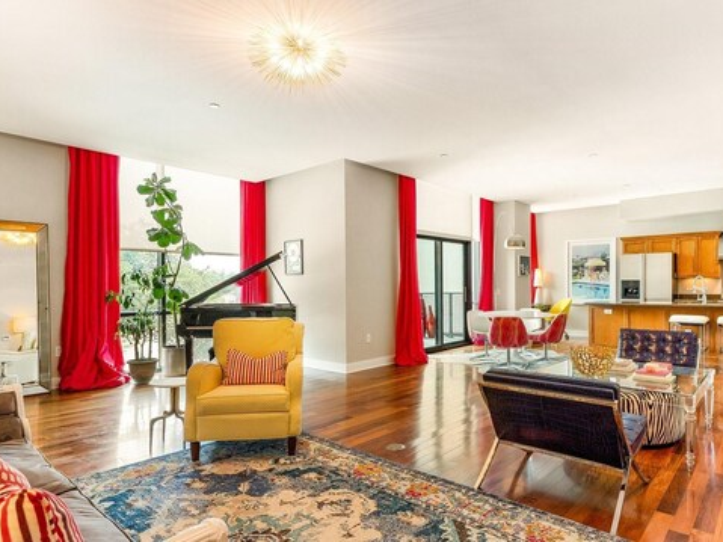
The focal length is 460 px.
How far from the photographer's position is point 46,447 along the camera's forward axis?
3.79 m

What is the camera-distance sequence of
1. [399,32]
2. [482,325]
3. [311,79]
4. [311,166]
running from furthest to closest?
1. [482,325]
2. [311,166]
3. [311,79]
4. [399,32]

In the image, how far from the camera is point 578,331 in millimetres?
10203

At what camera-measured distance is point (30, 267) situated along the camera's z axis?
5819 millimetres

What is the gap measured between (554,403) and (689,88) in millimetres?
3316

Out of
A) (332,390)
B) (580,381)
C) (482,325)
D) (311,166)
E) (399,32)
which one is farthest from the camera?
(482,325)

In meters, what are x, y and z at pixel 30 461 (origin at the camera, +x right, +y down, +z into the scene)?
(-1.55, 0.90, 2.35)

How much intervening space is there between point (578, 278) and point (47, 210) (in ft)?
32.4

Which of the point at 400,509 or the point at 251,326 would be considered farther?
the point at 251,326

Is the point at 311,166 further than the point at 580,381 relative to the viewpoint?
Yes

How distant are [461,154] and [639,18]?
11.0 feet

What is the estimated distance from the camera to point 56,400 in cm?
536

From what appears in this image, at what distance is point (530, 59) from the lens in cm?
346

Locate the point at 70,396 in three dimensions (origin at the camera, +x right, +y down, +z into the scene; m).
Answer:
(-3.26, 1.42, 5.56)

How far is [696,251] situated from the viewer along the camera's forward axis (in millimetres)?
8569

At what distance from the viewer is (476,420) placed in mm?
4148

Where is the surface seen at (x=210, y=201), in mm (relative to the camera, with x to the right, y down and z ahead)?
(-2316, -1082, 7469)

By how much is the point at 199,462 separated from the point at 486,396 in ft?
6.80

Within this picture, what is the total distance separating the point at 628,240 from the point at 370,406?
7.70m

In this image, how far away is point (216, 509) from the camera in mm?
2661

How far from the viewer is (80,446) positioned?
3.82m

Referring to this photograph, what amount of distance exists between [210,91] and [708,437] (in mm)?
5153
